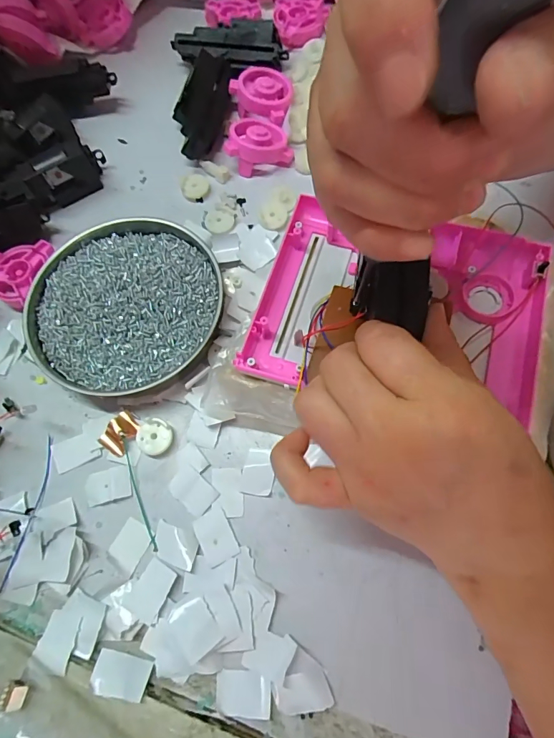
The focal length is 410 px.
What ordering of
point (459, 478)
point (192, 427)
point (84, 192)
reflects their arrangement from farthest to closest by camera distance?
point (84, 192) → point (192, 427) → point (459, 478)

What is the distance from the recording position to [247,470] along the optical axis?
0.842ft

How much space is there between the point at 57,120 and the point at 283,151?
7.86 inches

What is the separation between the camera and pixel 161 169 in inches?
13.89

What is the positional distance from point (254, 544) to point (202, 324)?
5.77 inches

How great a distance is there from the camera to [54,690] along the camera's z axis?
0.713 feet

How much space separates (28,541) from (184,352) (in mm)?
149

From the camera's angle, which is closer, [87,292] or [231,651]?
[231,651]

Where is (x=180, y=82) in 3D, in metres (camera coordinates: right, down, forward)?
(-0.094, -0.278, 0.394)

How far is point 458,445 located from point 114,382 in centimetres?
21.1

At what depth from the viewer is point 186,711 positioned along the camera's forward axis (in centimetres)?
21.1

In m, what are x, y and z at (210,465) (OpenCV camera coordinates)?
(-0.042, 0.062, 0.259)

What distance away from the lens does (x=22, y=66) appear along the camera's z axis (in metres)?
0.36

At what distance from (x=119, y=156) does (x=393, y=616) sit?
1.342 feet

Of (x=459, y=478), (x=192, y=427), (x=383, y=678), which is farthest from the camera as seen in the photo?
(x=192, y=427)

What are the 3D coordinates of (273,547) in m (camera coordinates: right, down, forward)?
(-0.002, 0.106, 0.242)

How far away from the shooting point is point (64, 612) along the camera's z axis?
0.23 metres

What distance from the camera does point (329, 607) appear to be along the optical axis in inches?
8.93

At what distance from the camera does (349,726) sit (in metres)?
0.21

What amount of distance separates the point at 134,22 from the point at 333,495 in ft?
1.64

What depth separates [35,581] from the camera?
0.24 meters

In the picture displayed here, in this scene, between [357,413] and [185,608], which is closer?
[357,413]

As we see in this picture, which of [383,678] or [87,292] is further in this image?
[87,292]
